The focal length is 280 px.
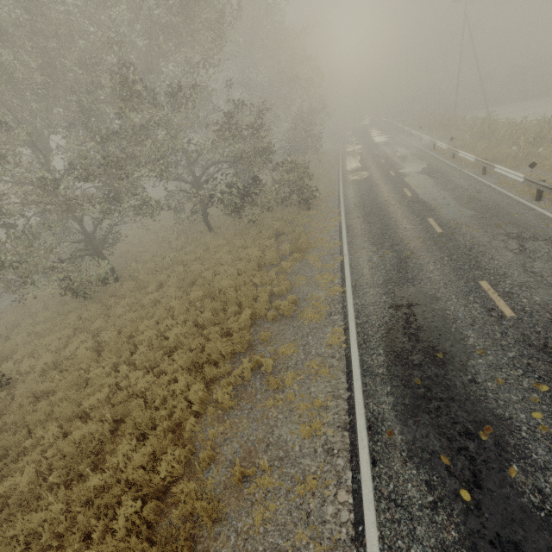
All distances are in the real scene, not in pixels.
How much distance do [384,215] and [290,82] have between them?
1803 centimetres

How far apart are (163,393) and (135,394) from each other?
1.25 meters

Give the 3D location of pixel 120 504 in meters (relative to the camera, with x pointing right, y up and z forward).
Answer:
(-3.12, -4.57, 5.53)

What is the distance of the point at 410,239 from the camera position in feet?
35.7

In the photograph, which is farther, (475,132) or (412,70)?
(412,70)

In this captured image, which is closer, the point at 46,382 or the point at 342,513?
the point at 342,513

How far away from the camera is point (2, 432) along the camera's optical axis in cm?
766

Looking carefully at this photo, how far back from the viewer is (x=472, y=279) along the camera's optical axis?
790 centimetres

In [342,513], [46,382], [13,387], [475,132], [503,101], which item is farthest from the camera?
[503,101]

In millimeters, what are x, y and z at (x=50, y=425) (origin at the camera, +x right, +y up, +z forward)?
(-6164, -4090, 7543)

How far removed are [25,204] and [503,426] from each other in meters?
16.7

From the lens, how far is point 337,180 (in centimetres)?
2319

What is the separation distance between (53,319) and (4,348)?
2.05 m

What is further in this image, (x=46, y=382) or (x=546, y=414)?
(x=46, y=382)

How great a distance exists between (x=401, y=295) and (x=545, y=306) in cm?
311

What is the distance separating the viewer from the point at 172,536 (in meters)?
4.77

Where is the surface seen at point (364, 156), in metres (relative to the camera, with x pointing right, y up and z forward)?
(8.97, 12.12, 28.00)

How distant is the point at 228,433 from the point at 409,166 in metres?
21.1

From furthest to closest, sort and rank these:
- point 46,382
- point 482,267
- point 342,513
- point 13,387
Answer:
point 13,387
point 46,382
point 482,267
point 342,513

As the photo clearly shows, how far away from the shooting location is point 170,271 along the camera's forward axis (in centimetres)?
1493

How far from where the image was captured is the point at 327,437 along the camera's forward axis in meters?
5.46

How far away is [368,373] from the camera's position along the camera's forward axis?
629 cm
